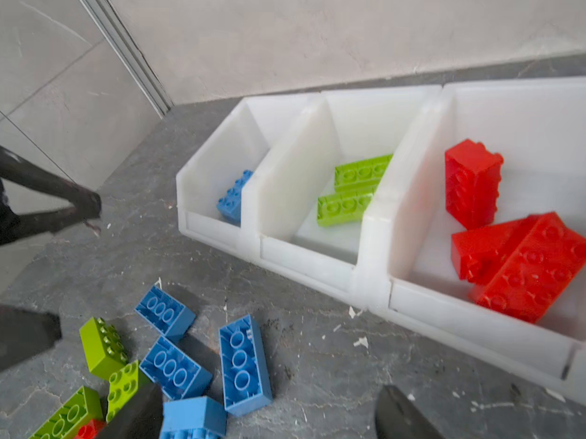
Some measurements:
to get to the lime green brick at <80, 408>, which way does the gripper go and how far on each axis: Left 172 mm; down 192 mm; forward 126 mm.
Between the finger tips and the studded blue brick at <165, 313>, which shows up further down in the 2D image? The finger tips.
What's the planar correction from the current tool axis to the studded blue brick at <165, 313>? Left 103 mm; down 138 mm.
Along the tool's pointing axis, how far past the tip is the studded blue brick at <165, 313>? 185 mm.
